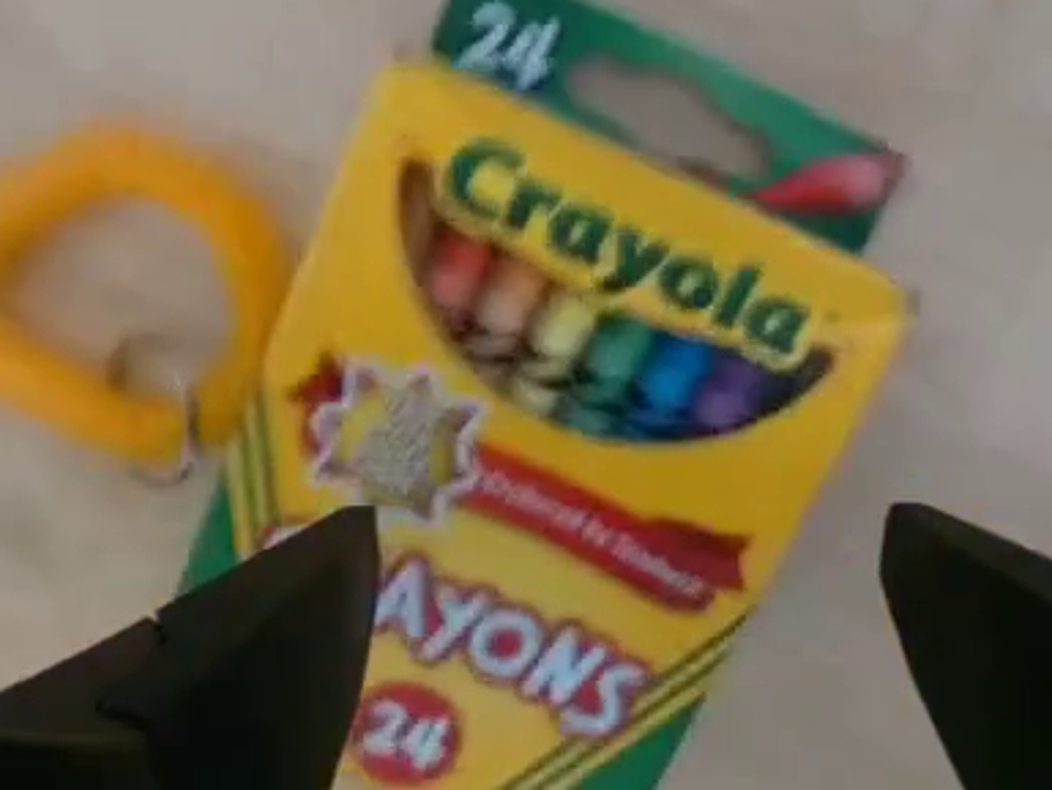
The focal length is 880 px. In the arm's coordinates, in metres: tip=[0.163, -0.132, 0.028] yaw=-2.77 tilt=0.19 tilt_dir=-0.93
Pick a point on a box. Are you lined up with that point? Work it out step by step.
Box: at (580, 414)
Going straight down, the gripper lands at: (623, 507)
Gap right in the picture: about -0.006 m
Gap up in the picture: about 0.013 m
Picture right, in the arm's axes = (cos(yaw), sin(yaw)) = (cos(-2.77), sin(-2.77)) = (-0.932, -0.363)
Picture up, in the arm's axes = (-sin(yaw), cos(yaw)) = (0.363, -0.932)
Move = gap right * picture right + gap up * picture up = -0.006 * (-0.932, -0.363) + 0.013 * (0.363, -0.932) = (0.010, -0.010) m
Goal = tip + move = (0.163, -0.132) + (0.010, -0.010) = (0.173, -0.142) m
Length of the move = sqrt(0.010^2 + (-0.010)^2) = 0.014 m
Lined up (within 0.02 m)? 0.014 < 0.02, so yes
